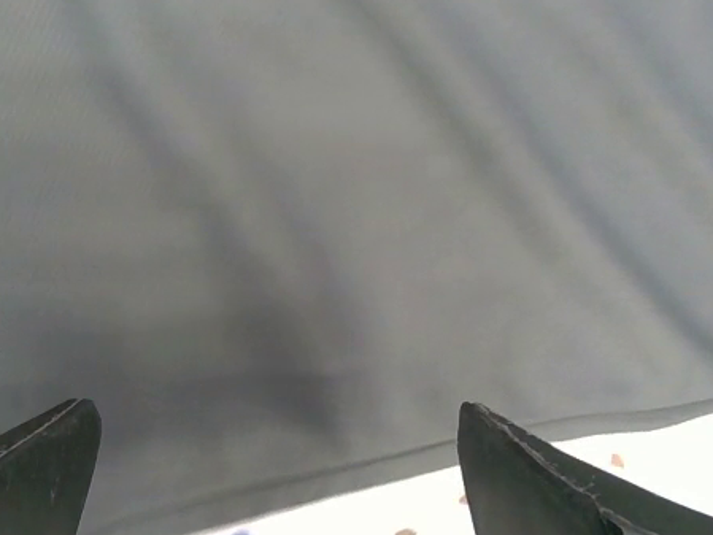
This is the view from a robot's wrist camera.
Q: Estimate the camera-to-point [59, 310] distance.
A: The depth is 153 millimeters.
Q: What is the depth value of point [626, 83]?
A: 203 millimeters from the camera.
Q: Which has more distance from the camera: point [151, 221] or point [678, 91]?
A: Point [678, 91] is farther.
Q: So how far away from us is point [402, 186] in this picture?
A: Close to 183 millimeters.
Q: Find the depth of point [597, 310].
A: Its depth is about 219 millimeters.
